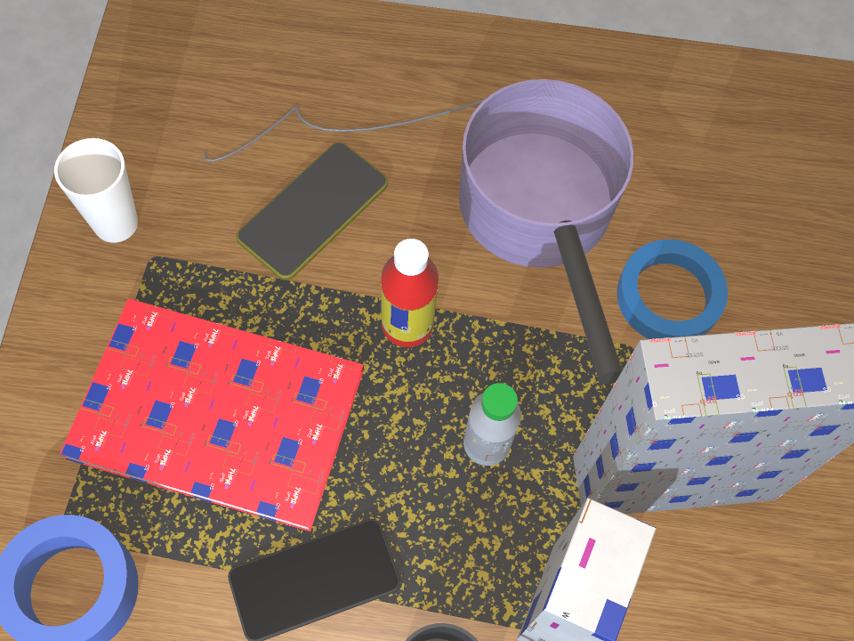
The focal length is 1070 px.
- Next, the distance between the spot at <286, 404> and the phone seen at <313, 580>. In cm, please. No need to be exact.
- About 17 centimeters apart.
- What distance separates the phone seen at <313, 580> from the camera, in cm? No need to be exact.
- About 97 centimeters.
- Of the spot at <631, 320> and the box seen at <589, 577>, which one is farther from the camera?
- The spot at <631, 320>, by depth.
